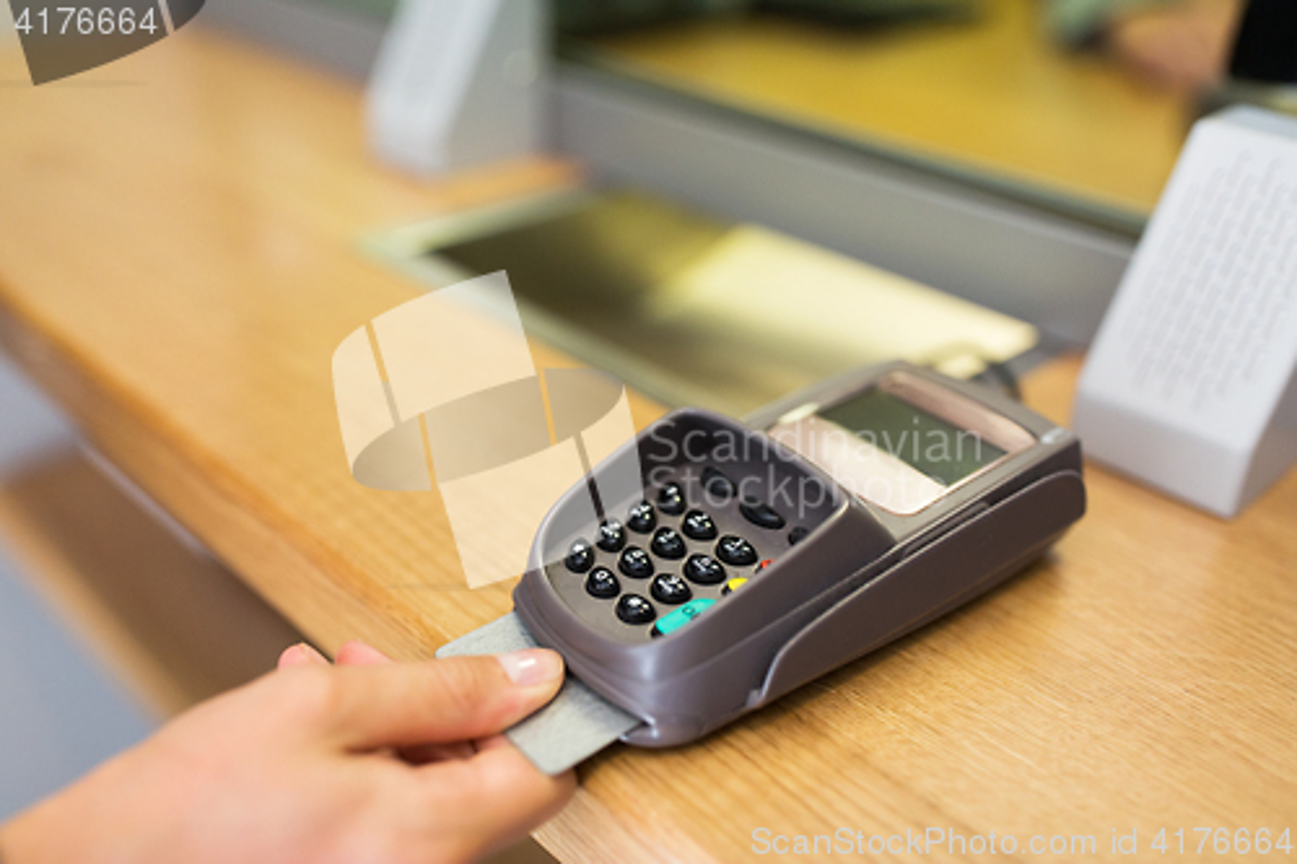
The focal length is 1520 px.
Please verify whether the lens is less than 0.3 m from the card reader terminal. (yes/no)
no

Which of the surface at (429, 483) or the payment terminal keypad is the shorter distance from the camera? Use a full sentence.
Between the surface at (429, 483) and the payment terminal keypad, the lens is nearest to the payment terminal keypad.

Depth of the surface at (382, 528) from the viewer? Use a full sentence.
The estimated depth of the surface at (382, 528) from the camera is 0.535 m.

